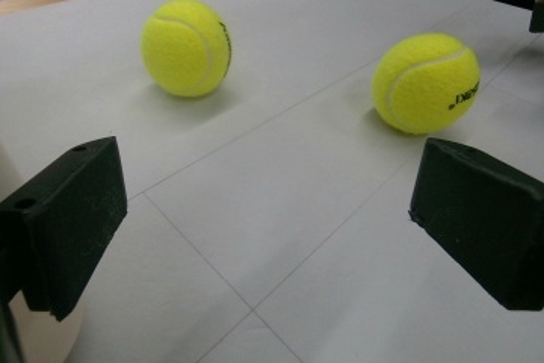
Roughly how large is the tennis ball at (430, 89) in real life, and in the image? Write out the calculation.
Actual size ≈ 6.3 cm
Opposite edges: (399, 42), (452, 122)
Apparent size = √((452 − 399)² + (122 − 42)²) = 96 px
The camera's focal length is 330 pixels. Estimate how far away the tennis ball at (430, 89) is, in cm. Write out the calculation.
Depth = focal length × actual size ÷ apparent size = 330 × 6.3 ÷ 96 = 21.7 cm
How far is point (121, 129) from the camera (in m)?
0.222
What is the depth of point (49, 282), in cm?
6.5
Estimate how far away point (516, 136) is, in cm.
25.2
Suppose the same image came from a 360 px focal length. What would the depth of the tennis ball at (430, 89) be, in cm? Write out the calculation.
Depth = focal length × actual size ÷ apparent size = 360 × 6.3 ÷ 96 = 23.6 cm
